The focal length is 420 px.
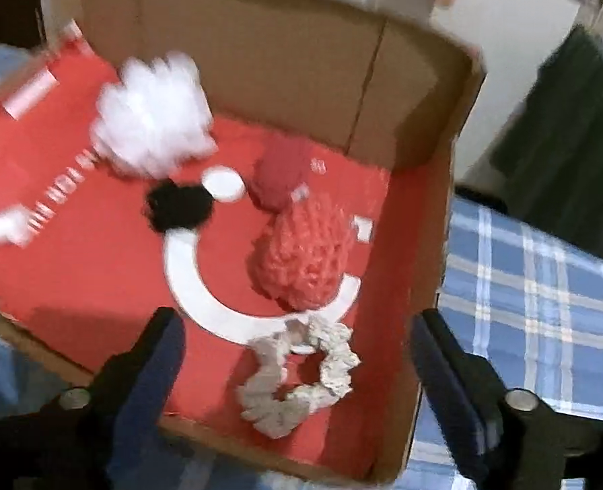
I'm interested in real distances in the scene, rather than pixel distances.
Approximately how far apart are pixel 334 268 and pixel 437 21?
1030 mm

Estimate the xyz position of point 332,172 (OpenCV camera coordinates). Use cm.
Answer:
(2.7, -6.1, 34.8)

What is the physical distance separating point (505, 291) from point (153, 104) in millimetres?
307

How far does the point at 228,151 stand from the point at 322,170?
0.268 feet

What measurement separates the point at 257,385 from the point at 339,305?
87 mm

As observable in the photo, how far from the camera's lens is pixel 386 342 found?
0.798ft

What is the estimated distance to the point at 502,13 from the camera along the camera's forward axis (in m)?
0.89

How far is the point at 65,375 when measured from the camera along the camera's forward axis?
179mm

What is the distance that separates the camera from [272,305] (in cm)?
26.9

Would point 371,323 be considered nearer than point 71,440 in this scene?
No

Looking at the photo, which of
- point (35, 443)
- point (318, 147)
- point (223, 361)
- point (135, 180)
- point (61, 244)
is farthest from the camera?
point (318, 147)

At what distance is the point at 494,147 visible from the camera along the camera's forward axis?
3.998 ft

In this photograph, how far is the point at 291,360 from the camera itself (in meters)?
0.25

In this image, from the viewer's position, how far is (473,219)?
0.35 meters

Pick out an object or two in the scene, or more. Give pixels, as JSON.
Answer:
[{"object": "cream scrunchie", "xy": [299, 379]}]

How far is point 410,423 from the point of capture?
0.542 ft

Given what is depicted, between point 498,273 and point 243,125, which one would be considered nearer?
point 498,273

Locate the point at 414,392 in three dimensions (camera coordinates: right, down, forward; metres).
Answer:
(0.051, 0.068, 0.178)
